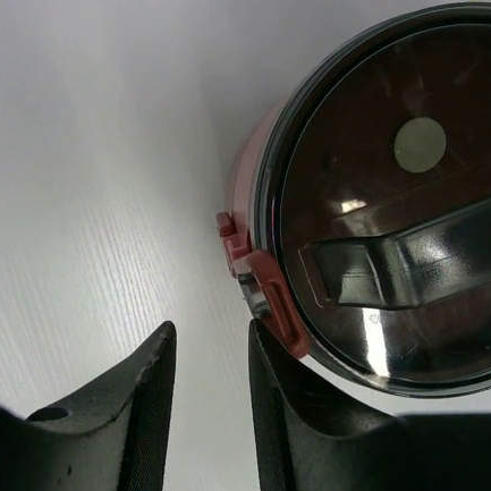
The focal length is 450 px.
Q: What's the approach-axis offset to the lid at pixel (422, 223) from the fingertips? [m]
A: Approximately 0.017 m.
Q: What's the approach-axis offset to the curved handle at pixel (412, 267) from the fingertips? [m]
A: Approximately 0.009 m.
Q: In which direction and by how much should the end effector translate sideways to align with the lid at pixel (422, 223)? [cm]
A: I'd say 6.6 cm to the right.
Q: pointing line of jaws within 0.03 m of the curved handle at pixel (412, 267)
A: no
